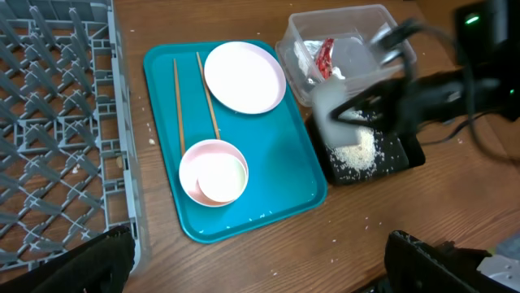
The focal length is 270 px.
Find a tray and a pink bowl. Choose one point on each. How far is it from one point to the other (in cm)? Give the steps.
Tray: pixel (286, 190), depth ≈ 53.7 cm
Pink bowl: pixel (210, 146), depth ≈ 47.2 cm
Offset in the image plane ≈ 16.8 cm
Depth offset = 53.7 - 47.2 = 6.5 cm
Straight-line distance = sqrt(offset in the image plane^2 + depth offset^2) = sqrt(16.8^2 + 6.5^2) = 18.0 cm
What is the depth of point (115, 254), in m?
0.084
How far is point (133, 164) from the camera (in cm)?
40.7
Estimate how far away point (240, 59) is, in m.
0.606
